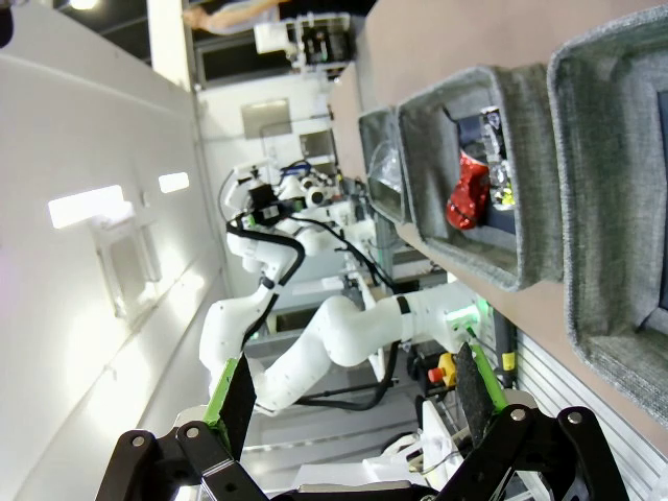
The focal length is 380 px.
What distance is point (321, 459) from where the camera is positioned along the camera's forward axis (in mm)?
3387

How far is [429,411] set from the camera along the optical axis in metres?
1.15

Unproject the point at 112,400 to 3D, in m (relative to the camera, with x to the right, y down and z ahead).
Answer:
(-1.414, 0.904, 2.052)

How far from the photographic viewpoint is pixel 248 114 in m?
5.20

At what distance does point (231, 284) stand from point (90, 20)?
4.19 meters

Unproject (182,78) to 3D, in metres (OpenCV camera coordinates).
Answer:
(-2.143, -2.573, 4.738)

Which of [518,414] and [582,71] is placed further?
[582,71]

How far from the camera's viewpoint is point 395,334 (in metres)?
0.90

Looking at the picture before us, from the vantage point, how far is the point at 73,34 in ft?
6.57

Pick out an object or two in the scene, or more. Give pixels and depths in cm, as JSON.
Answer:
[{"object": "red can", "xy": [469, 194], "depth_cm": 47.5}]

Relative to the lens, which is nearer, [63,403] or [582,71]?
[582,71]

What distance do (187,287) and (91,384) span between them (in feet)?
6.79

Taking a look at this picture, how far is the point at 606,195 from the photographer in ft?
0.74

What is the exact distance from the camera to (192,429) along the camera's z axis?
0.10m

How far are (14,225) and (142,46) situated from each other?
14.106 feet

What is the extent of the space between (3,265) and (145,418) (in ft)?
5.12

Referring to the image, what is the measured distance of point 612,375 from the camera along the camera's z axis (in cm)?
20.0

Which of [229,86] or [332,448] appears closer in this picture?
[332,448]
